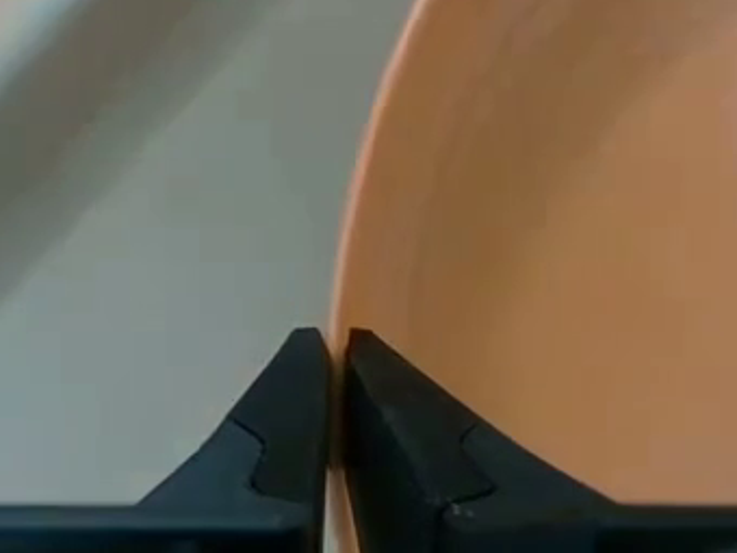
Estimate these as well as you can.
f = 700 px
Query: Say which is more distant from the camera: the spot at (521, 72) or the spot at (718, 328). Reply in plain English.
Result: Of the spot at (521, 72) and the spot at (718, 328), the one sitting further away is the spot at (718, 328).
Query: farther from camera: the spot at (434, 328) than the spot at (404, 465)? (Y/N)
Result: Y
Query: Say the depth of the spot at (527, 393). Reply in plain English.
Result: By my estimate, the spot at (527, 393) is 13.4 cm from the camera.
Query: Find the depth of the spot at (625, 393). Reply in plain English.
Result: The depth of the spot at (625, 393) is 14.0 cm.
